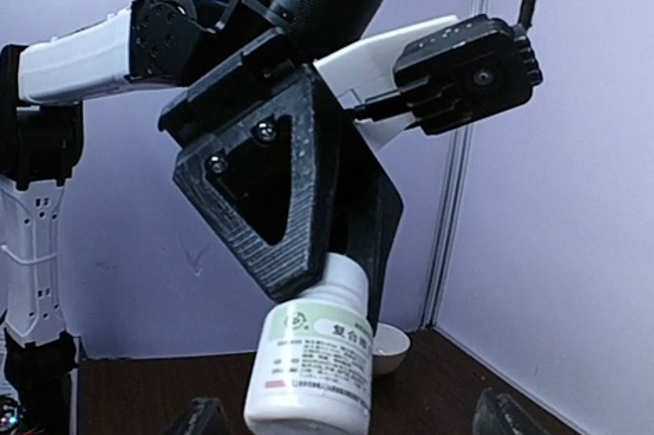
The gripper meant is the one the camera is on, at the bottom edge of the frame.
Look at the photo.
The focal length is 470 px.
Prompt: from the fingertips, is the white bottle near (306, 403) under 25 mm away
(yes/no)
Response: Yes.

